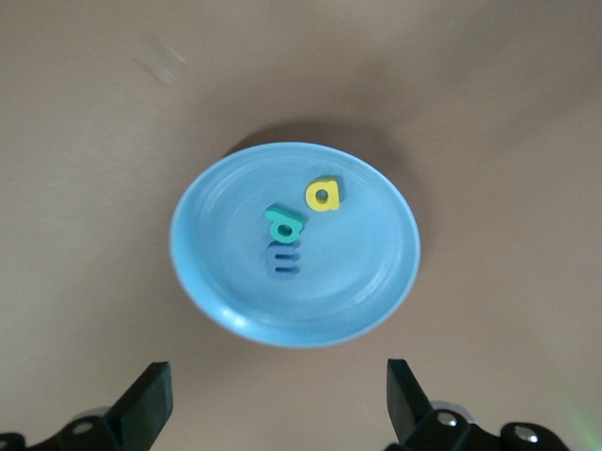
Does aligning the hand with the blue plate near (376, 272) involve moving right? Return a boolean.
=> True
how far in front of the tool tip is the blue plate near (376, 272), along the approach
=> Roughly 15.4 cm ahead of the tips.
